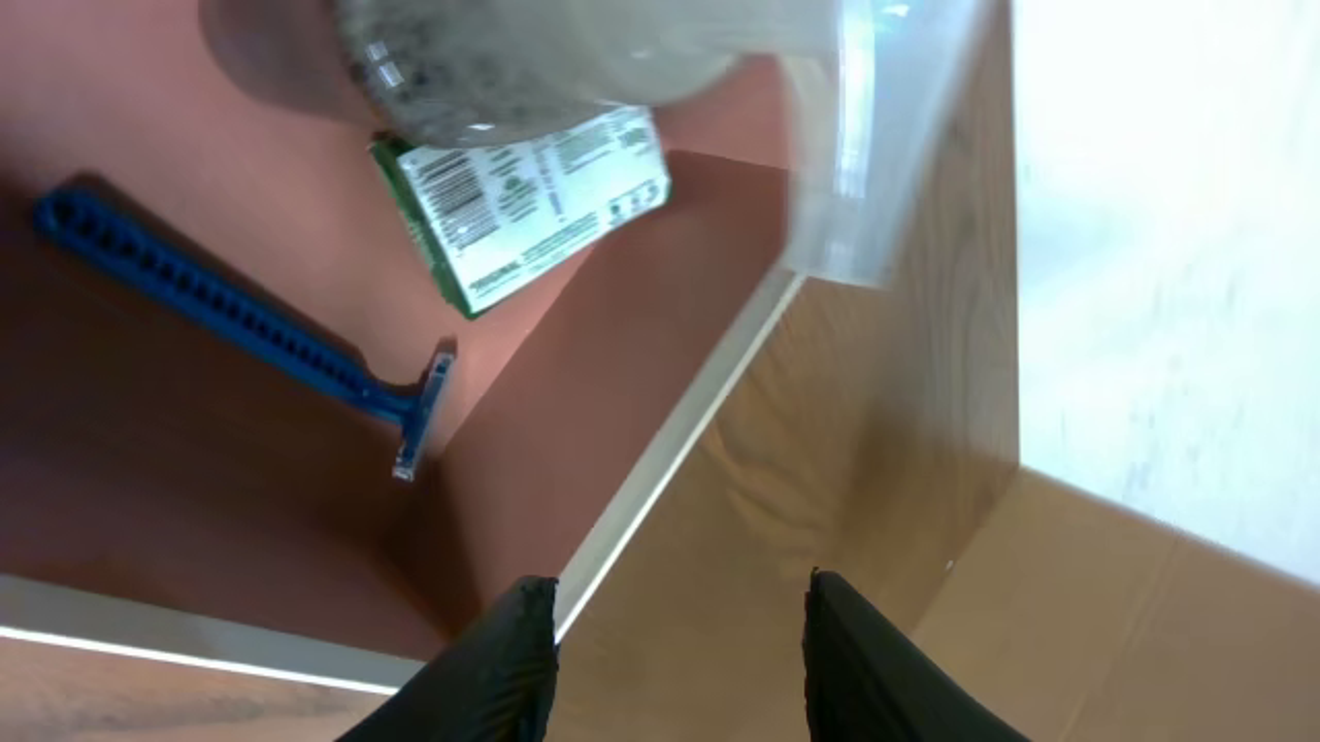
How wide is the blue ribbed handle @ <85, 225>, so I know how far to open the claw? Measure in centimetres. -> Approx. 1.4 centimetres.
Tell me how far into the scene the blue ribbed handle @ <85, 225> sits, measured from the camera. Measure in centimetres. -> Approx. 15.6 centimetres.
